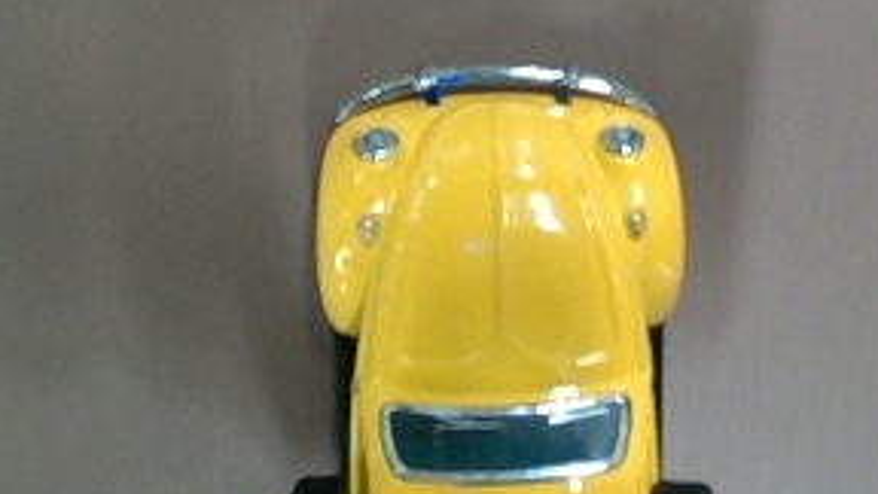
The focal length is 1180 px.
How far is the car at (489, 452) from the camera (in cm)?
14.8
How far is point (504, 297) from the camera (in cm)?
14.3
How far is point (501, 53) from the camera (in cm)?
16.3
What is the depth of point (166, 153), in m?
0.161
